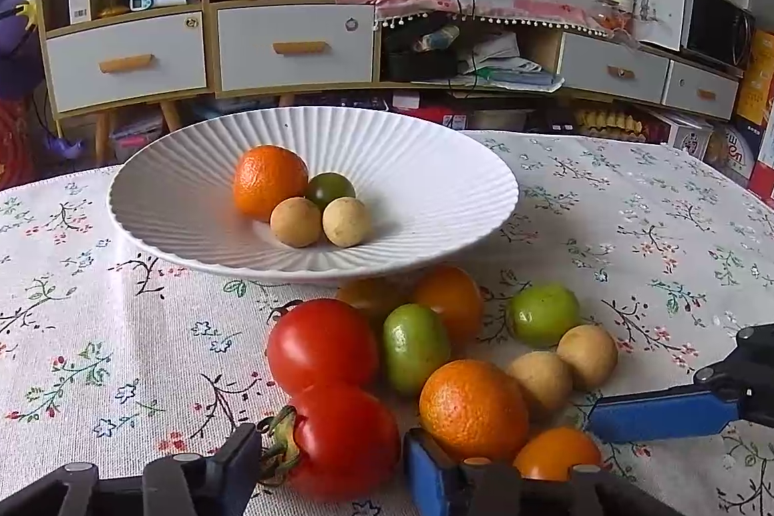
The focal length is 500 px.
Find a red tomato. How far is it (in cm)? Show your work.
Position in the image: (322, 343)
Edge pixels: (266, 352), (375, 338)
Apparent size = sqrt((375 - 266)^2 + (352 - 338)^2) = 110 px
Actual size ≈ 3.7 cm
Depth = focal length * actual size / apparent size = 500 * 3.7 / 110 = 16.8 cm
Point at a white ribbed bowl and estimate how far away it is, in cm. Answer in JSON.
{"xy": [433, 189], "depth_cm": 26.0}
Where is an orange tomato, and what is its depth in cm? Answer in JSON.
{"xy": [445, 289], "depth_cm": 18.8}
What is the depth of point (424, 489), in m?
0.118
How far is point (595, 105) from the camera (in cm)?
126.0
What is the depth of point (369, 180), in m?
0.285
